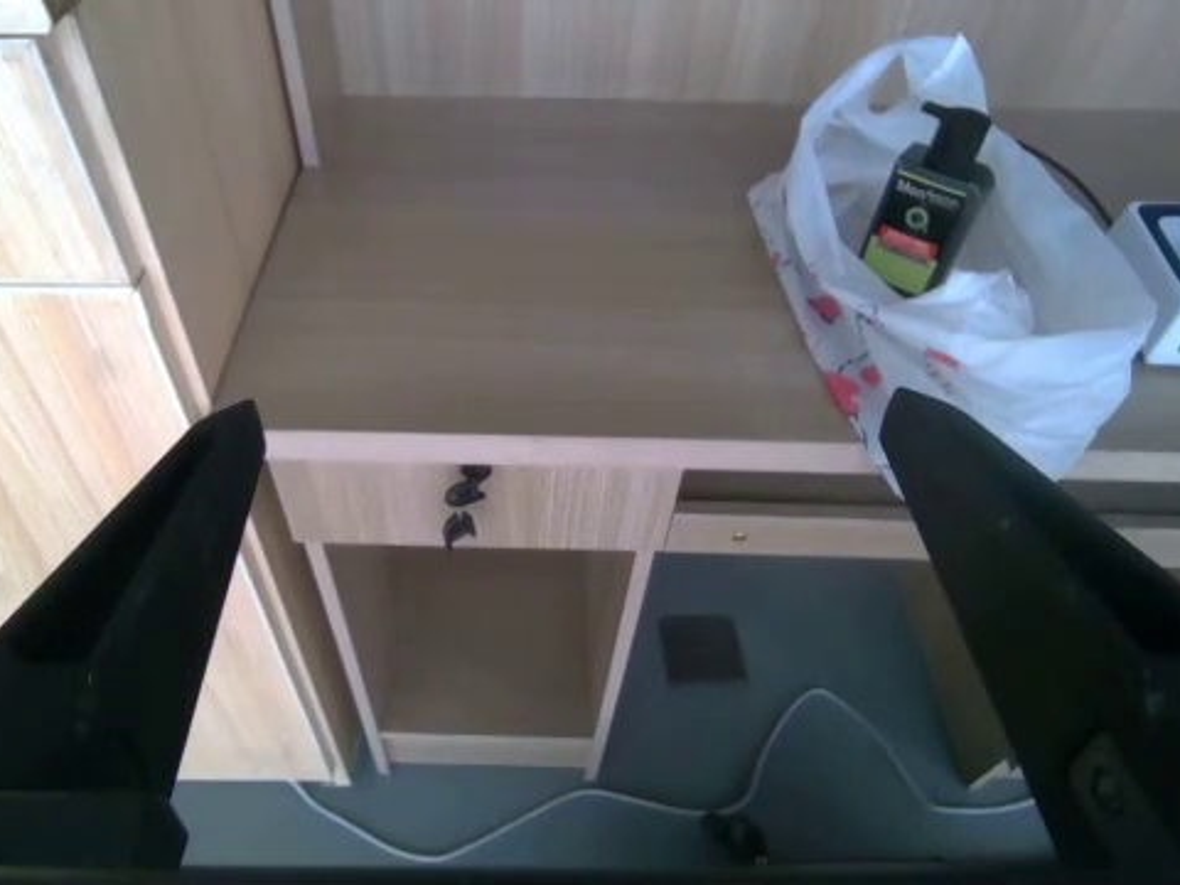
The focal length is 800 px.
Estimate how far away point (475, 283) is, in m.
0.574
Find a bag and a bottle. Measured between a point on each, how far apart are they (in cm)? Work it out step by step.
Bag: at (1016, 342), depth ≈ 40.5 cm
Bottle: at (940, 185), depth ≈ 51.6 cm
Difference across the image ≈ 12.3 cm
Depth difference = 51.6 - 40.5 = 11.1 cm
Distance = √(difference across the image² + depth difference²) = √(12.3² + 11.1²) = 16.6 cm
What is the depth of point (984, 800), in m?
0.957
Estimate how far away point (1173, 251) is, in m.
0.521
